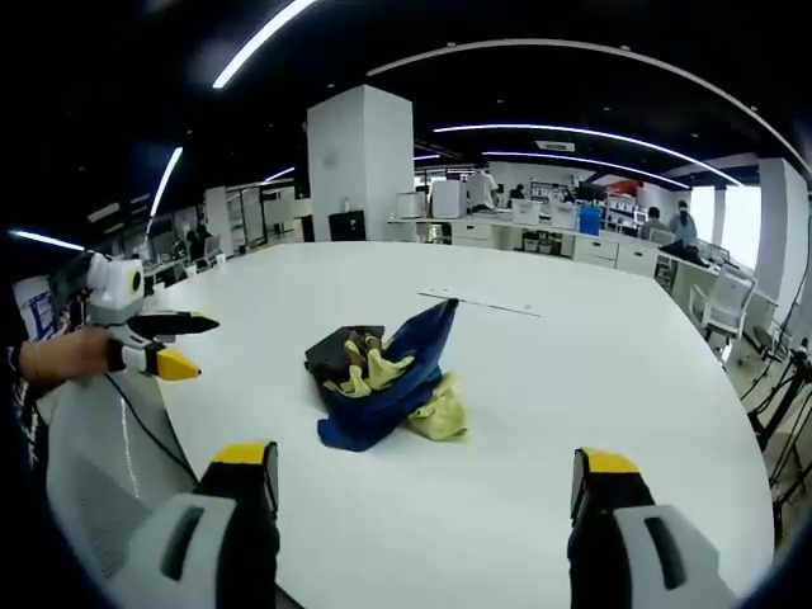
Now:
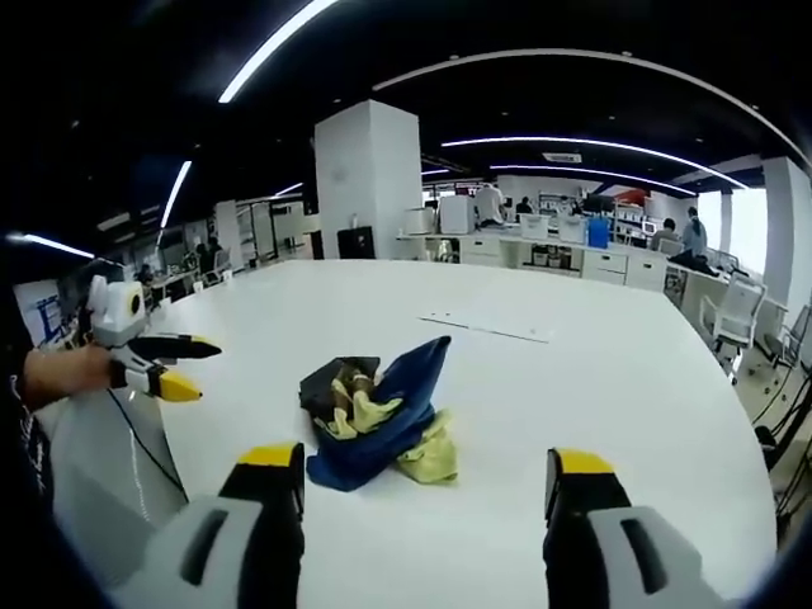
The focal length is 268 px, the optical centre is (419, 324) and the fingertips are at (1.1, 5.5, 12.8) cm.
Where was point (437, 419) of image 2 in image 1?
[444, 380]
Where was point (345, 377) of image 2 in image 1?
[356, 340]
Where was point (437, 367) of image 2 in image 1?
[446, 328]
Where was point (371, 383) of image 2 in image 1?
[380, 346]
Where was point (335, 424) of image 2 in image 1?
[350, 383]
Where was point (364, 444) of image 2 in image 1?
[377, 402]
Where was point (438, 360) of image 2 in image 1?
[447, 322]
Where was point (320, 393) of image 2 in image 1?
[331, 358]
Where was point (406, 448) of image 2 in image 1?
[417, 405]
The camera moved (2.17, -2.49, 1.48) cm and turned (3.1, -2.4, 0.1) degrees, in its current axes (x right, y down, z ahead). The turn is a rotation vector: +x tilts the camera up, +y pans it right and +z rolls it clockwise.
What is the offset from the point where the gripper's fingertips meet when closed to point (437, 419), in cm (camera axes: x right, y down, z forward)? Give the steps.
Match in image 1: (444, 380)
Lens distortion: too large to triangulate
Depth by eye ~ 28.7 cm
Right of the camera ~ 2.0 cm
Down from the camera ~ 10.7 cm
From the fingertips = (right, down, depth) - fingertips = (2.0, 10.7, 28.7) - (1.1, 5.5, 12.8) = (0.9, 5.2, 15.9) cm
Between the fingers? no
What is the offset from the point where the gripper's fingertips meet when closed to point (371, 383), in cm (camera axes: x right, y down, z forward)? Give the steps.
Match in image 1: (380, 346)
Lens distortion: too large to triangulate
Depth by eye ~ 27.9 cm
Right of the camera ~ -5.2 cm
Down from the camera ~ 6.4 cm
From the fingertips = (right, down, depth) - fingertips = (-5.2, 6.4, 27.9) - (1.1, 5.5, 12.8) = (-6.3, 0.9, 15.1) cm
Between the fingers? no
